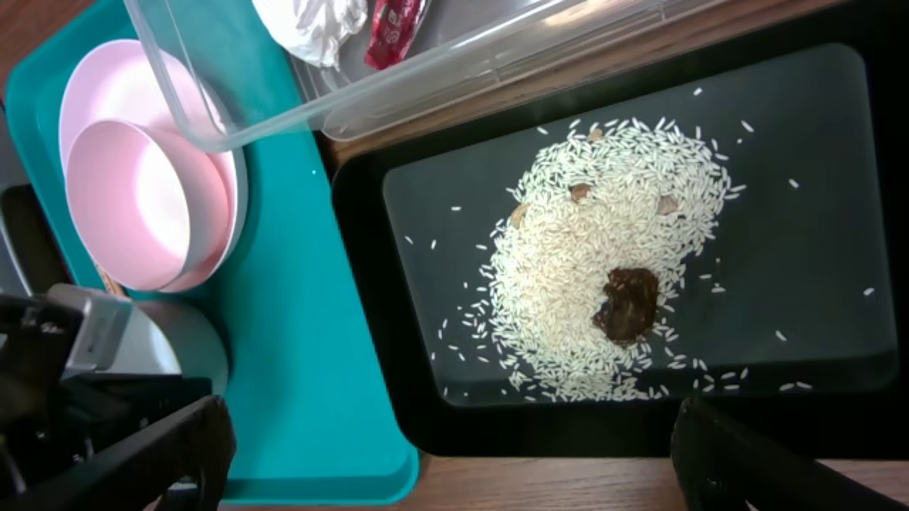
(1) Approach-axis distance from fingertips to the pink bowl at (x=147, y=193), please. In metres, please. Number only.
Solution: 0.286
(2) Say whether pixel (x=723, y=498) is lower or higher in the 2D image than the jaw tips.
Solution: lower
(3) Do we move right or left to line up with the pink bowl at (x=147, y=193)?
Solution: left
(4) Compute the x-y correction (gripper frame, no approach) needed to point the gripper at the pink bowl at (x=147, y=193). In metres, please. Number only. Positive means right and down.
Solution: -0.249, 0.039
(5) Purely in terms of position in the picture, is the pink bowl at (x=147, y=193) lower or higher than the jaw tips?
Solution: higher
